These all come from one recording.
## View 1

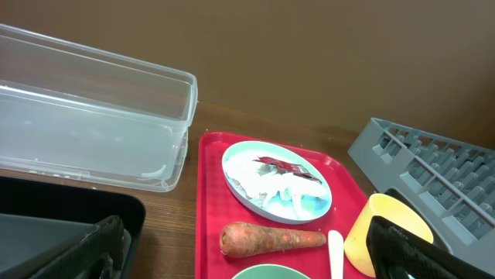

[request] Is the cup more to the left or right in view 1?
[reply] right
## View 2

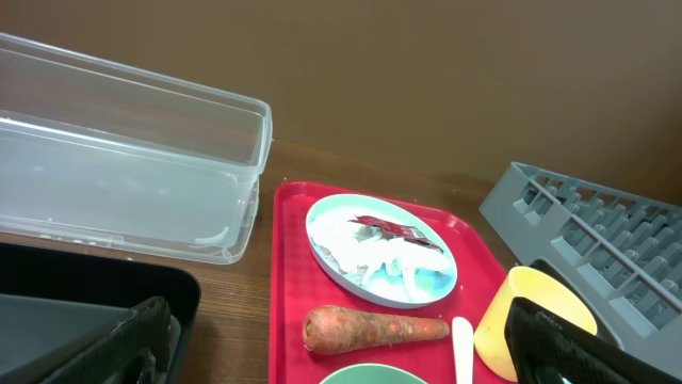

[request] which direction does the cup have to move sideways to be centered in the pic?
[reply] left
